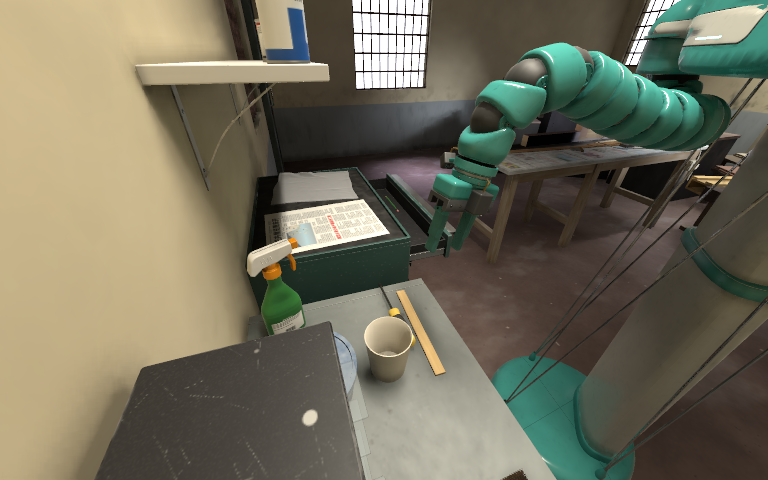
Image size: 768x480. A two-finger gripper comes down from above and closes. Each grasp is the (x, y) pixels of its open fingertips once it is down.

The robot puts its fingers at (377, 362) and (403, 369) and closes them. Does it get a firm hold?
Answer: No

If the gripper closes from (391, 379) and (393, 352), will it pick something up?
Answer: Yes

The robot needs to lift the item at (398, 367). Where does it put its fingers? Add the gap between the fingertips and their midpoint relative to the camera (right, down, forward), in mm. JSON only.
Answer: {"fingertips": [[363, 365], [414, 362]], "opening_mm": 89, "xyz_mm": [9, 219, 492]}

